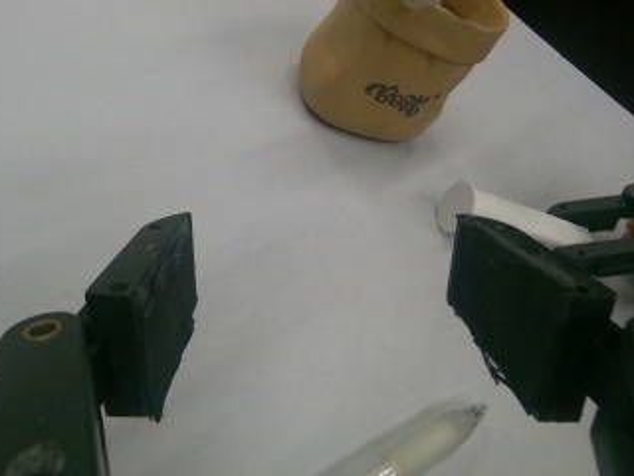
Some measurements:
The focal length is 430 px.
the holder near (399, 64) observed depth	206 mm
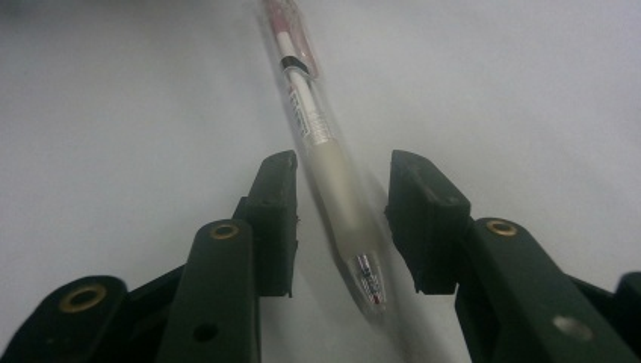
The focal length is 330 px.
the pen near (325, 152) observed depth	108 mm
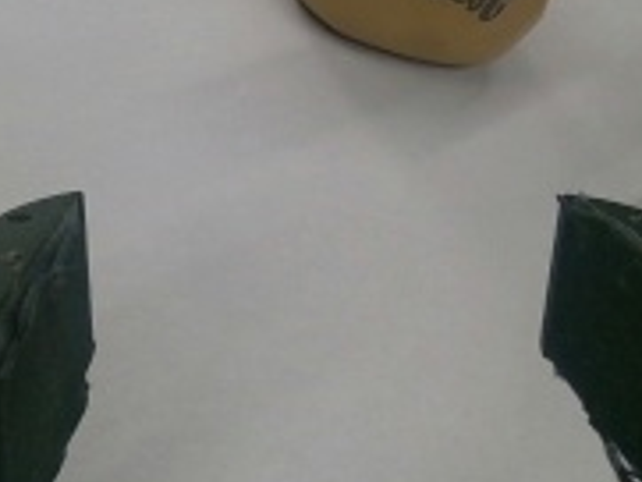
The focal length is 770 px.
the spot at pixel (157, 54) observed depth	203 mm
